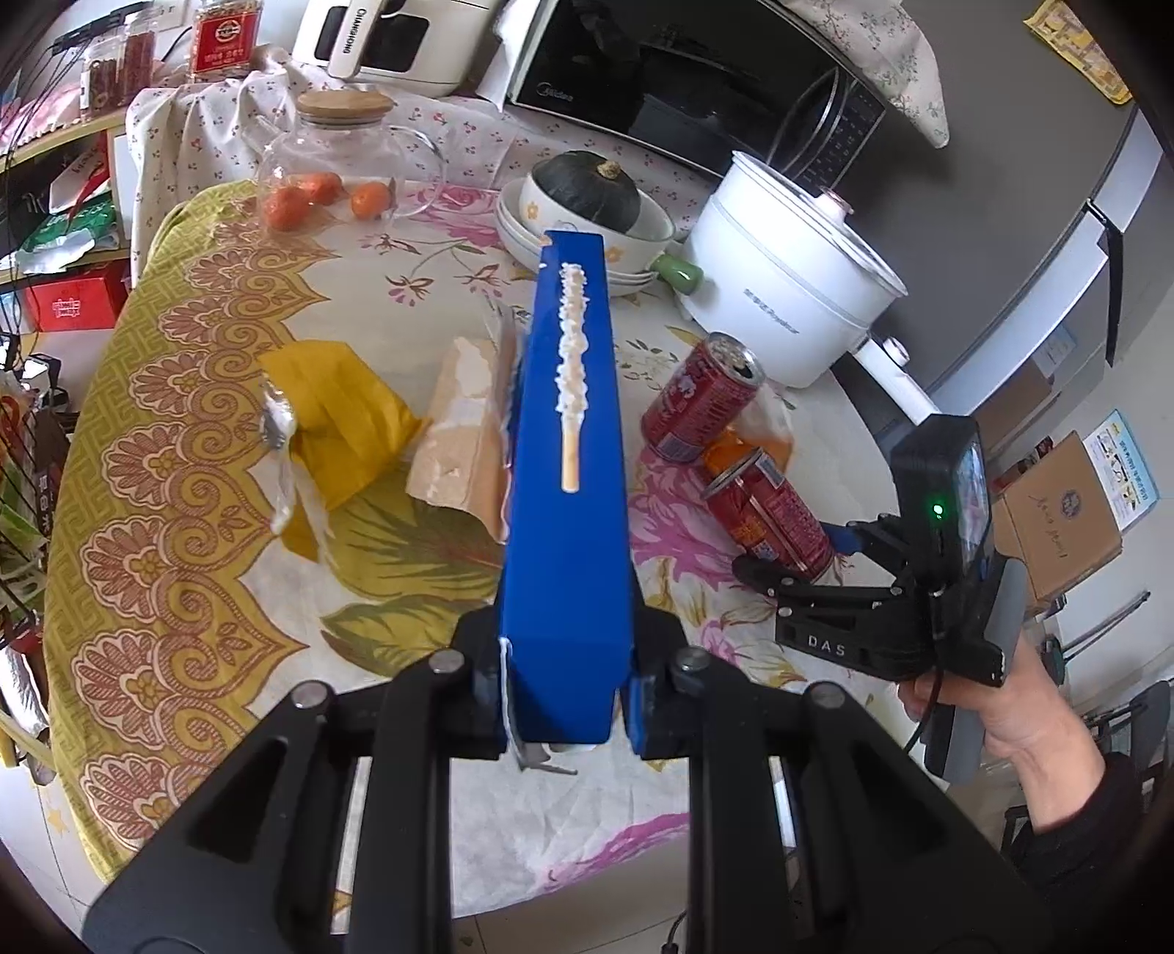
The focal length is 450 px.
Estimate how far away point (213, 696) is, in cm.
12.9
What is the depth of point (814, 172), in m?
0.445
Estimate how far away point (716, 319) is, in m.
0.406
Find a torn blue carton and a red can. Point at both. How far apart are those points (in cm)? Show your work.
Torn blue carton: at (564, 601), depth ≈ 8.1 cm
Red can: at (719, 379), depth ≈ 25.5 cm
Gap in the image plane ≈ 11.8 cm
Depth gap = 25.5 − 8.1 = 17.4 cm
Distance = √(gap in the image plane² + depth gap²) = √(11.8² + 17.4²) = 21.0 cm
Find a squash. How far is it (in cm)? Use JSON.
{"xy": [588, 183], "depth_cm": 32.6}
